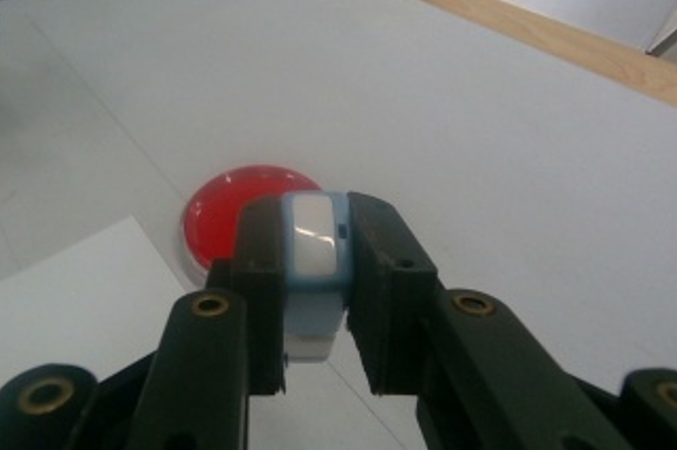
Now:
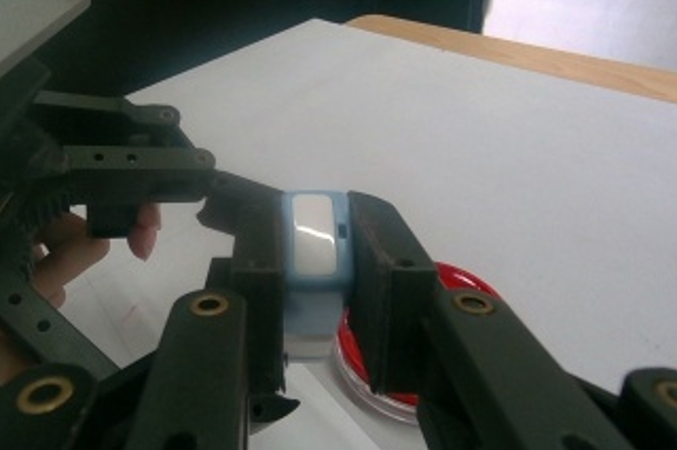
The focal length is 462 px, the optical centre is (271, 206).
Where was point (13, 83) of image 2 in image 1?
moved
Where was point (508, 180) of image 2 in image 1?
[382, 106]
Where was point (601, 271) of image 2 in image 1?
[431, 188]
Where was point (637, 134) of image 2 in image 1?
[505, 74]
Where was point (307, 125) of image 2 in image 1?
[215, 38]
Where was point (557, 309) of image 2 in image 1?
hidden
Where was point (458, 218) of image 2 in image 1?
[327, 135]
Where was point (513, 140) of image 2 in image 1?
[398, 70]
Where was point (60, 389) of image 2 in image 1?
on the gripper
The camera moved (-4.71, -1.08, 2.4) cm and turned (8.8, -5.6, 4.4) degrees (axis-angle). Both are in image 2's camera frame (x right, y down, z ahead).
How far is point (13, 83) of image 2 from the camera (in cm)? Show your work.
Match in image 1: it moved, so can't triangulate
Estimated depth ≈ 10.4 cm
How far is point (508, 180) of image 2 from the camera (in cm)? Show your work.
Match in image 1: (382, 106)
Lens distortion: small
Corrected for the turn = (382, 106) rotated by (-8.8, 5.6, -4.4) degrees = (423, 167)
Parallax in x = 423 - 508 = -85 px
Pixels from centre = 423 - 271 = 152 px
Depth = (focal length · move right - pixels from centre · move ahead) / parallax = (462 · (-4.71) - 152 · 2.4) / (-85) = (-2176.02 - 364.8) / (-85) = -2540.82 / (-85) = 29.9 cm
